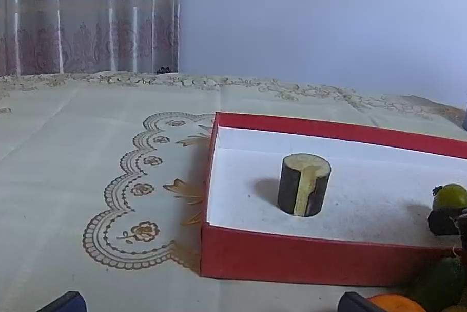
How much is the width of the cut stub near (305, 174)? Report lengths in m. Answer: 0.033 meters
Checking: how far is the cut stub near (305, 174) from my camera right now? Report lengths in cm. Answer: 25.1 centimeters
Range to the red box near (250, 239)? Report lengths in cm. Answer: 19.3 centimeters
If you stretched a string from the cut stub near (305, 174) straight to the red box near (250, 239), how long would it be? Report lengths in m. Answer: 0.081 meters
